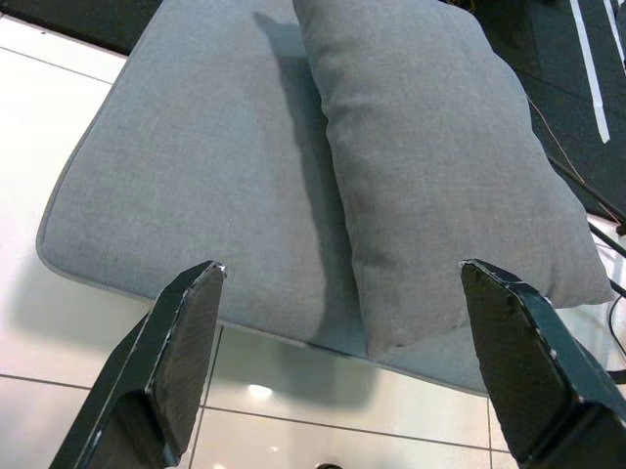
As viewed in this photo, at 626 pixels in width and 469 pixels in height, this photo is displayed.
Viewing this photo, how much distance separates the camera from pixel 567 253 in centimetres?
37.6

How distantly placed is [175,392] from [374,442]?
79.0 centimetres

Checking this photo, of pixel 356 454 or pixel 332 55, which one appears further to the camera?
pixel 356 454

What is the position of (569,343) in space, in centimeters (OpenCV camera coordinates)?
(4.8, 2.1, 7.4)

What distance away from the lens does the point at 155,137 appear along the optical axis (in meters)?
0.430

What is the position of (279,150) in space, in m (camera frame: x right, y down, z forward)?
(-0.038, -0.094, 0.463)

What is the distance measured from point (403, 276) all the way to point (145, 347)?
27.4 cm

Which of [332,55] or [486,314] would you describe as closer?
[486,314]

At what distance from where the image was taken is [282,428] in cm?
72.1

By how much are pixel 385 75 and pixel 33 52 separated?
2.784ft

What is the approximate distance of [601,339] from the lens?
3.269 feet

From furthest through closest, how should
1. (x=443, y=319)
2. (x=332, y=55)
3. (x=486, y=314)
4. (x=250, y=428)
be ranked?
(x=250, y=428), (x=332, y=55), (x=443, y=319), (x=486, y=314)

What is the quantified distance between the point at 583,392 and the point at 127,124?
0.459 meters

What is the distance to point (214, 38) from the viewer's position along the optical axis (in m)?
0.521

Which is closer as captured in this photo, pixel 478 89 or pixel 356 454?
pixel 478 89

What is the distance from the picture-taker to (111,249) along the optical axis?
364mm

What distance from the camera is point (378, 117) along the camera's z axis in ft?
1.217

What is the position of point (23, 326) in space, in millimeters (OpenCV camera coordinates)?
(-473, 156, 663)

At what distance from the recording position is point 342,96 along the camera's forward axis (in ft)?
1.261

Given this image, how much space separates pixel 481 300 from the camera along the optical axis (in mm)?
98

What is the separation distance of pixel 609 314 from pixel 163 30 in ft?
3.916

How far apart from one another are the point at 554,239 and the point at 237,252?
302 millimetres

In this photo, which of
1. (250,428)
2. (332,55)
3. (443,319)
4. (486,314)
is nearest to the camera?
(486,314)
